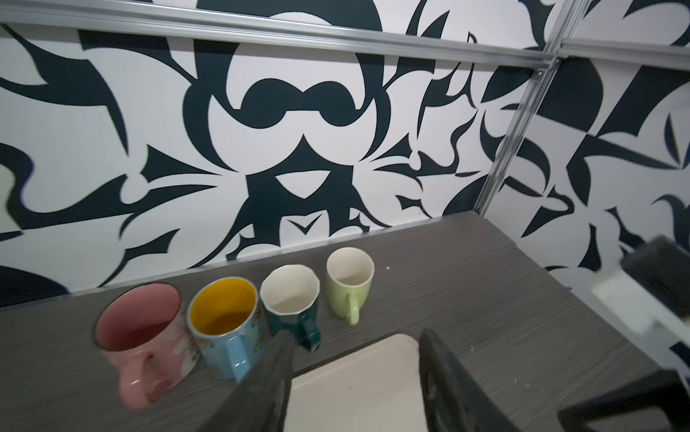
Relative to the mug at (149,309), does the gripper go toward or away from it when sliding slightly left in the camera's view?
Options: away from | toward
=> toward
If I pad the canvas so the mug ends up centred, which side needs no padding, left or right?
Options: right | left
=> right
